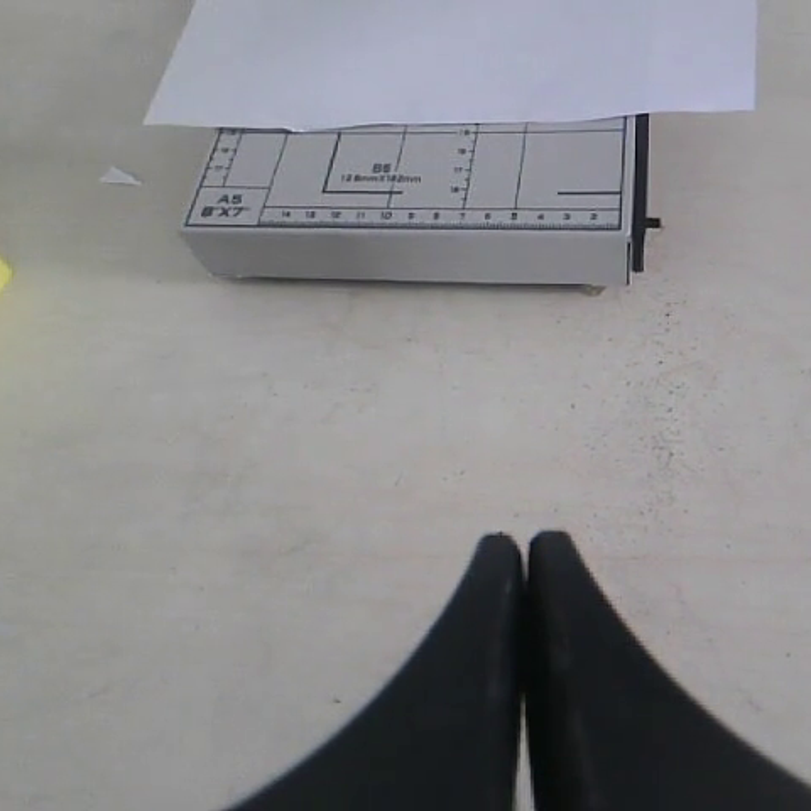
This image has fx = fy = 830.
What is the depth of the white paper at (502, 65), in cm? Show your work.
Physical size ≈ 25.6 cm
Edge pixels: (169, 65), (754, 65)
Size in pixels = 754 - 169 = 585 px
Depth = focal length × physical size / size in pixels = 830 × 25.6 / 585 = 36.3 cm
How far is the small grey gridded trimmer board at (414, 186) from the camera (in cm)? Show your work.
Physical size ≈ 6.2 cm
Edge pixels: (414, 127), (414, 279)
Size in pixels = 279 - 127 = 152 px
Depth = focal length × physical size / size in pixels = 830 × 6.2 / 152 = 33.9 cm
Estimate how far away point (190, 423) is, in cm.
32.9
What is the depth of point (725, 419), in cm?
30.4
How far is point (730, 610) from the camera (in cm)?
27.0
